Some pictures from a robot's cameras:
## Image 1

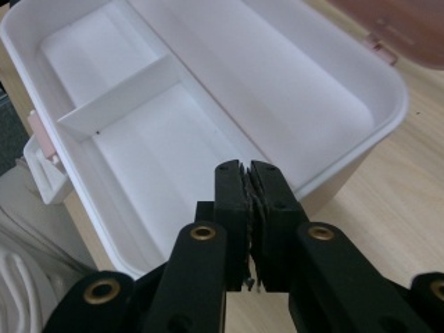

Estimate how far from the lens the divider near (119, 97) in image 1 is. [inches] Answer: 7 inches.
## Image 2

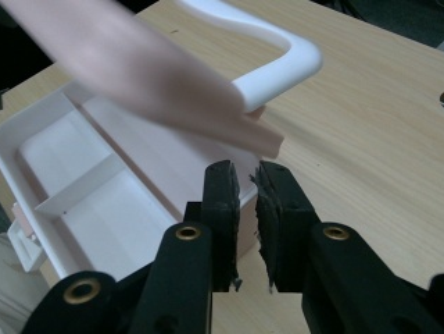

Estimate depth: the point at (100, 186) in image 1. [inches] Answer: 6 inches.
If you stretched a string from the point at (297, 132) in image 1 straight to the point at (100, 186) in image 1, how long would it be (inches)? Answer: 4 inches.
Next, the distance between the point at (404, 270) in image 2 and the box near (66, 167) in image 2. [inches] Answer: 13 inches.
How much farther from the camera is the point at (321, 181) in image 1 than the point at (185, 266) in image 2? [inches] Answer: 3 inches.
